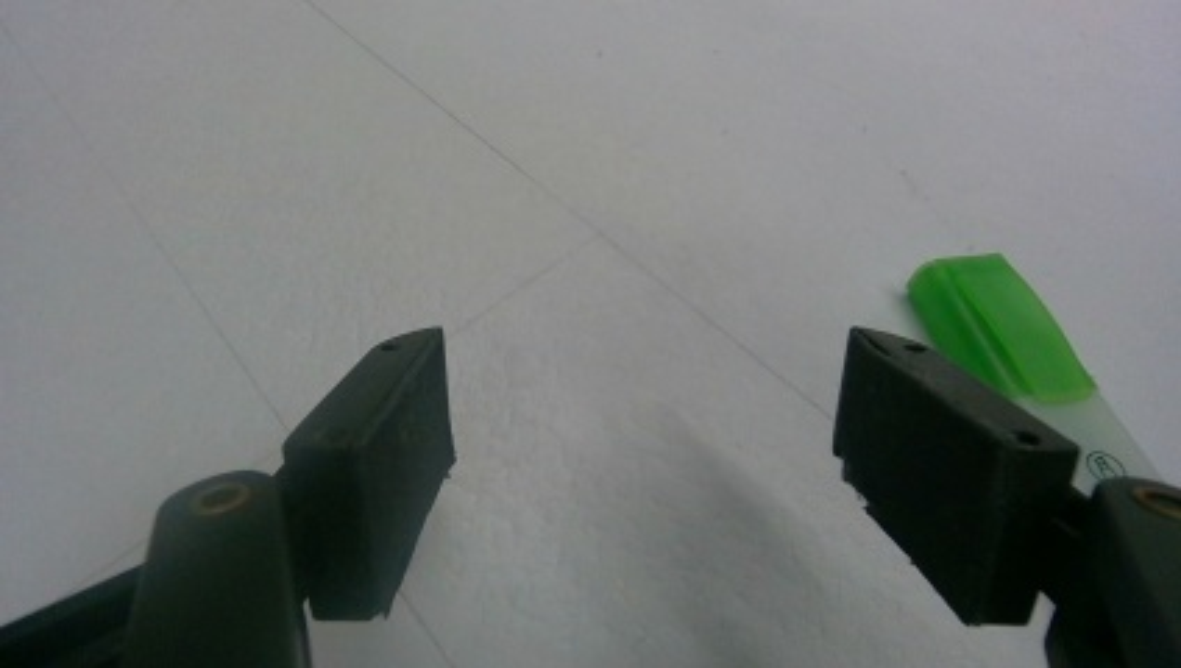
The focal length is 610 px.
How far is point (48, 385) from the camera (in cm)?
14.2
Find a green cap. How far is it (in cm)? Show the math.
Pixel: (995, 329)
Endpoints: (940, 259), (1047, 402)
Size in pixels = √((1047 − 940)² + (402 − 259)²) = 179 px
Actual size ≈ 4.0 cm
Distance = focal length × actual size ÷ size in pixels = 610 × 4.0 ÷ 179 = 13.6 cm
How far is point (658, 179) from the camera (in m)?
0.18
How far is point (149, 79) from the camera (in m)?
0.20
